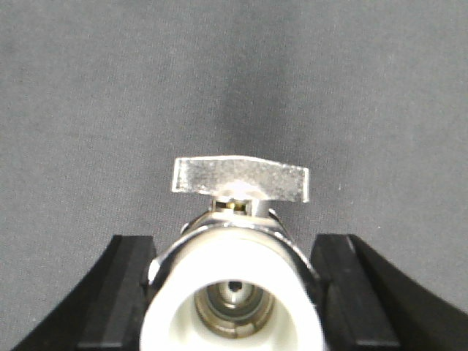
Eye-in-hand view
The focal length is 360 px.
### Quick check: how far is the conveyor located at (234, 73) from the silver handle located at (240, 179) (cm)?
about 24.2 centimetres

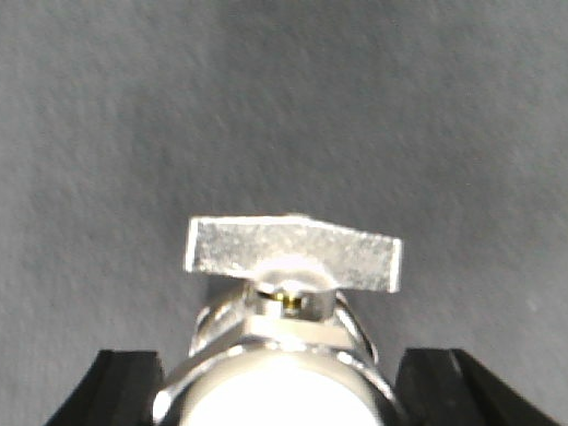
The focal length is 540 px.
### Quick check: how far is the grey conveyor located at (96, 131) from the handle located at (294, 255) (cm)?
about 9.0 centimetres

